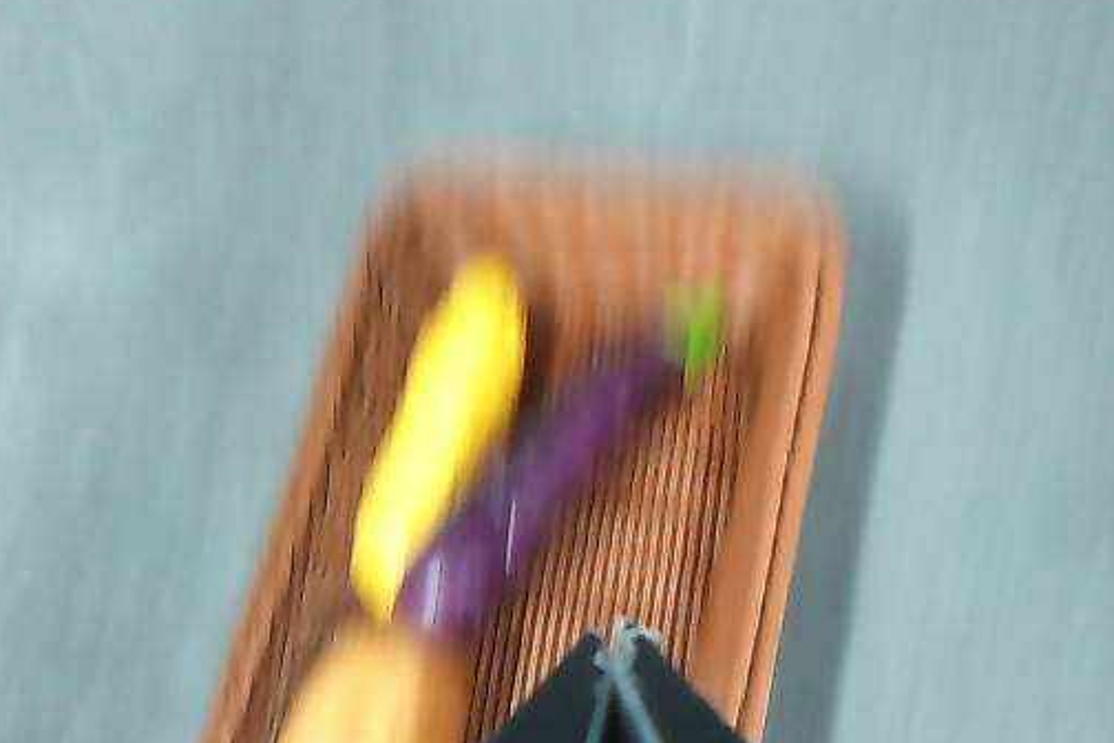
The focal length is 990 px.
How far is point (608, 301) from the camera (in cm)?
40.2
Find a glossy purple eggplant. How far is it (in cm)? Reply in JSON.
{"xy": [531, 492], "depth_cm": 33.7}
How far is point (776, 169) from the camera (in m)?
0.432
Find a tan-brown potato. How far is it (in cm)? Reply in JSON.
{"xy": [365, 735], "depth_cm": 32.4}
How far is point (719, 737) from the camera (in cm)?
9.8
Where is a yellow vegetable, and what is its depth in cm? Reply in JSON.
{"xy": [438, 430], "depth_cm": 36.7}
